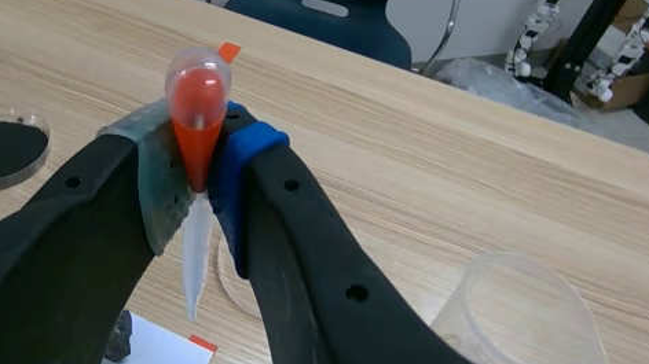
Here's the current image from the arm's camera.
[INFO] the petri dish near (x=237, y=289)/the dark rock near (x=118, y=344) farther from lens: the petri dish
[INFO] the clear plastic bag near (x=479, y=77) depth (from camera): 65.0 inches
